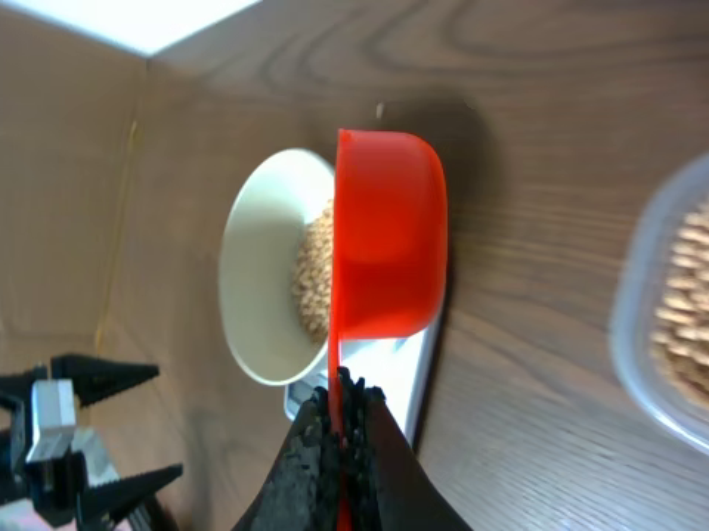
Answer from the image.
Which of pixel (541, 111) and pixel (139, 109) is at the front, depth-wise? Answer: Pixel (541, 111)
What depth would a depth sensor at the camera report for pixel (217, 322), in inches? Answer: About 24.1 in
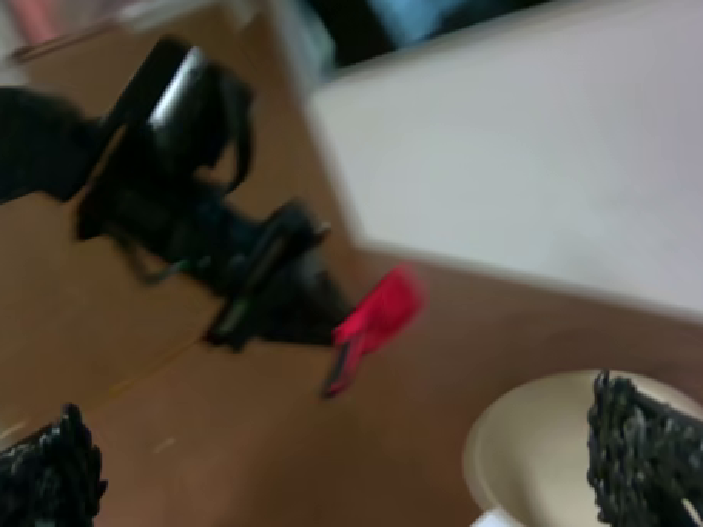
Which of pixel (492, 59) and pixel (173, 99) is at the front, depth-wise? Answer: Pixel (173, 99)
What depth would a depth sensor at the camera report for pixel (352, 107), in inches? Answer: About 37.1 in
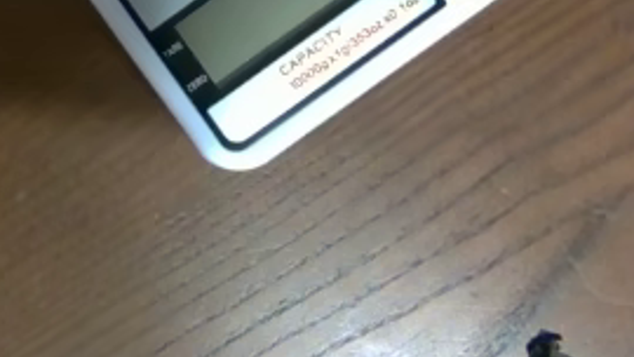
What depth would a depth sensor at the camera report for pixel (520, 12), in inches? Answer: About 8.8 in
